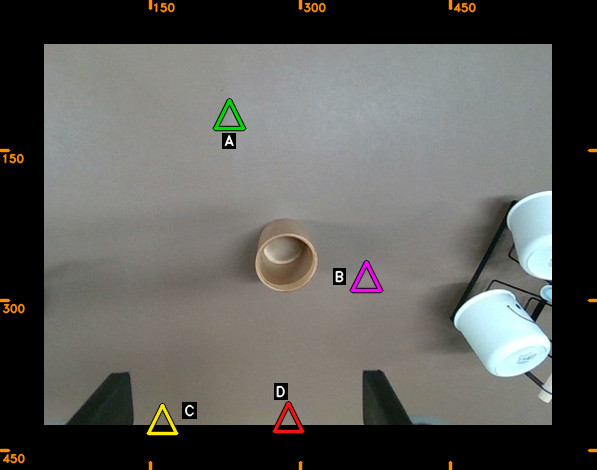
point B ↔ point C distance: 17.5 inches.
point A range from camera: 23.3 inches.
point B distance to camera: 25.8 inches.
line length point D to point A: 20.9 inches.
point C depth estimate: 27.2 inches.
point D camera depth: 27.7 inches.
